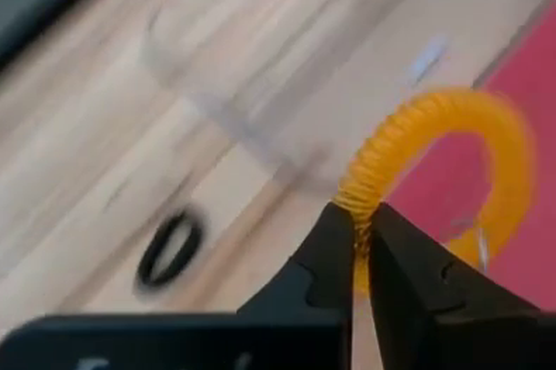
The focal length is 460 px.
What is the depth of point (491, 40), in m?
0.329
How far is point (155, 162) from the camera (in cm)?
34.7
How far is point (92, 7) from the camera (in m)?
0.428
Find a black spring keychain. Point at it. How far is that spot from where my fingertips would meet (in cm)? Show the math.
Where the fingertips would meet: at (361, 228), depth ≈ 11.0 cm
Black spring keychain: at (154, 279), depth ≈ 30.8 cm
Forward = object depth - fingertip depth = 30.8 - 11.0 = 19.8 cm
Right of the fingertips ≈ -12.2 cm
Down from the fingertips ≈ 7.0 cm
Total distance = √(forward² + right² + down²) = √(19.8² + (-12.2)² + 7.0²) = 24.3 cm
